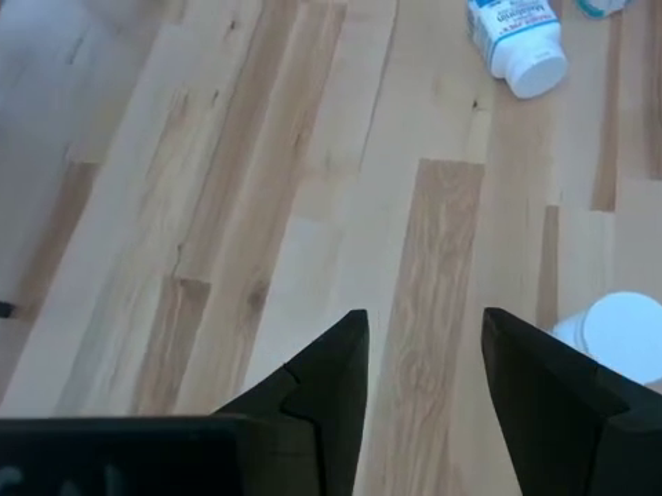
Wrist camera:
Taking the gripper as zero, is the pale round cap near (629, 328)'s sideways error toward the camera's right or left? -> right
A robot ignoring depth compares the image sizes of the pale round cap near (629, 328) and the white cap near (537, 68). Would it overestimate or underestimate the true size of the white cap near (537, 68) relative to the pale round cap near (629, 328)? -> underestimate
Which of the white-capped bottle near (512, 25) or the pale round cap near (629, 328) could be slid left, as the camera sees it, without getting any closer to the other? -> the white-capped bottle
Suppose a laser rangefinder on the camera measures both. Which reflection returns later, the pale round cap near (629, 328) or the white-capped bottle near (512, 25)? -> the white-capped bottle
Which of the gripper's sides, left or right, faces the white-capped bottle near (512, 25) from the wrist camera's view? -> right
If you slide a card upward over the picture from the bottom, which of the white cap near (537, 68) or the pale round cap near (629, 328) disappears sooner? -> the pale round cap
